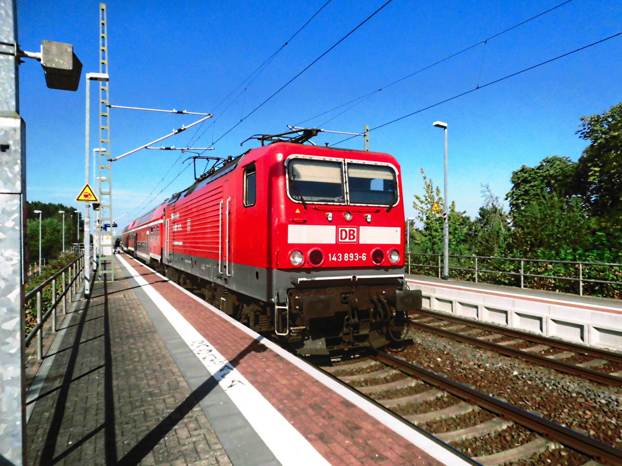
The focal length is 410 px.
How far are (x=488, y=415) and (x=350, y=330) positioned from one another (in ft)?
7.68

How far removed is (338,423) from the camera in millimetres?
4055

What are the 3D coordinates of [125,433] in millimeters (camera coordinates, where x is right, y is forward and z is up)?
(-1780, 3895, -1919)

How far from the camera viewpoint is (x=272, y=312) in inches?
267

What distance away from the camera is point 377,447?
11.8 feet

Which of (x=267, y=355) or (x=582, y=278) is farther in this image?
(x=582, y=278)

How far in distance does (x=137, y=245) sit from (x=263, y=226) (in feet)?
93.2

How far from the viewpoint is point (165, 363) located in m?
5.99

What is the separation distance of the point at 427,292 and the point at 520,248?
4813 mm

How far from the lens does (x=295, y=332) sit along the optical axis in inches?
249

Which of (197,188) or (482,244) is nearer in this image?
(197,188)

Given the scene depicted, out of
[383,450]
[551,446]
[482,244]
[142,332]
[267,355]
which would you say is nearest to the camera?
[383,450]

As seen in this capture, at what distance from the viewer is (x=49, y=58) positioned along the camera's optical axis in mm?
2695

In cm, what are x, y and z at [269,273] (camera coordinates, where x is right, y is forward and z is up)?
(-64, 636, -63)

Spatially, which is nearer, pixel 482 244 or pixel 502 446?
pixel 502 446

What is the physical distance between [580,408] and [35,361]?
25.2ft

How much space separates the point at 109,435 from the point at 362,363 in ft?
13.4

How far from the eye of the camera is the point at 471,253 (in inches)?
684

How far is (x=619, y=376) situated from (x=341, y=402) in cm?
448

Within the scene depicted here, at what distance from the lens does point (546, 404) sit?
5.42m

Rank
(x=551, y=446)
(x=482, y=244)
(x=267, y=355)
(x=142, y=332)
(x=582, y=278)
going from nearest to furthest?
(x=551, y=446) → (x=267, y=355) → (x=142, y=332) → (x=582, y=278) → (x=482, y=244)

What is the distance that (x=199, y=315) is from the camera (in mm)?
9562

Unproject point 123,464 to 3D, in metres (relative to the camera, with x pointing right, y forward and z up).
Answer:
(-1.57, 3.39, -1.93)
